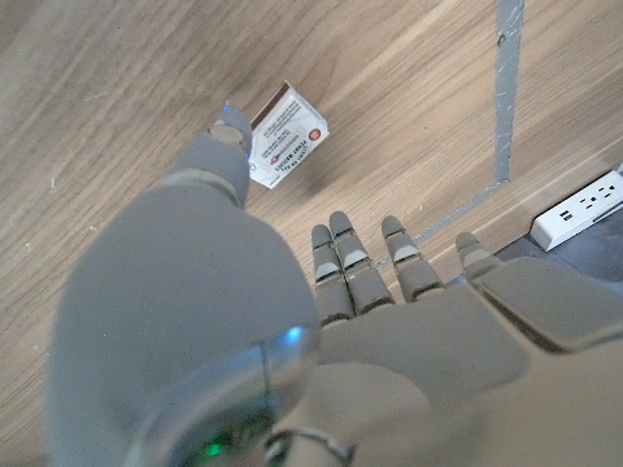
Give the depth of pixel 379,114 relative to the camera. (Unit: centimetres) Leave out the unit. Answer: 20.2
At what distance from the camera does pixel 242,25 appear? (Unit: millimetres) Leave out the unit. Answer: 140
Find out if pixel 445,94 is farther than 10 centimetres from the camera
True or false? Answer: True.
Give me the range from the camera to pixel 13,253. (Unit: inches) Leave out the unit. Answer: 7.6
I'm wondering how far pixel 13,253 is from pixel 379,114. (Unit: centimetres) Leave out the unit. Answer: 24.3
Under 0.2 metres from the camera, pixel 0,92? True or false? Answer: True.
